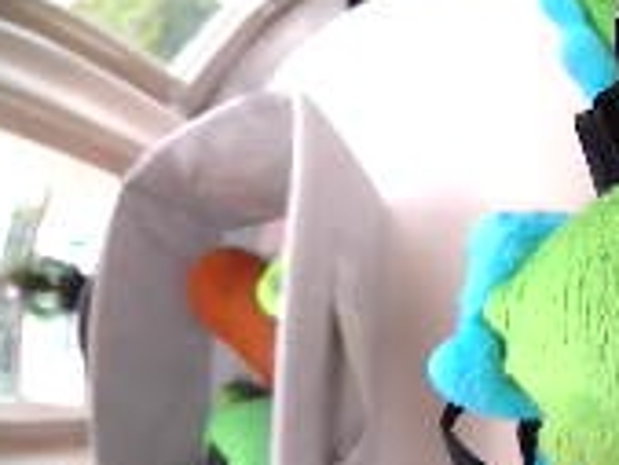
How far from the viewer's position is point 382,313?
0.254 m

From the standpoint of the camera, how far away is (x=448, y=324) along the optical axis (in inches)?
8.95

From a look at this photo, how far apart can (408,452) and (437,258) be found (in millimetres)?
182

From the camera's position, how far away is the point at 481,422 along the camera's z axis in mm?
183

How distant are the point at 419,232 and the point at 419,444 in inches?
7.87

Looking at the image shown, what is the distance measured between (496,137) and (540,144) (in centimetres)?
4.8

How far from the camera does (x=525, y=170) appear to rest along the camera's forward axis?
239mm

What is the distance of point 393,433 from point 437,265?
0.528 ft

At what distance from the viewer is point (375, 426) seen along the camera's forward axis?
0.717ft

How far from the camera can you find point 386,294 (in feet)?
0.857

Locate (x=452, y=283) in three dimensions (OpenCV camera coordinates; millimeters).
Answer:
(129, 44, 239)

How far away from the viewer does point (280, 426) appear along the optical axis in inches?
4.72

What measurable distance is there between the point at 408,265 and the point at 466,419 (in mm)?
150

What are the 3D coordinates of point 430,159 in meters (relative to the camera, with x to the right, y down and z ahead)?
(0.132, -0.082, 0.297)

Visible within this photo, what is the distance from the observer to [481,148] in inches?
10.76

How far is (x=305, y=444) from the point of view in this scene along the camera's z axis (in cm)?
13.3

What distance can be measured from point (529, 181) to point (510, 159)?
1.23 inches

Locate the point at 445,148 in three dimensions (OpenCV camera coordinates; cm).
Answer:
(14.9, -9.6, 29.5)
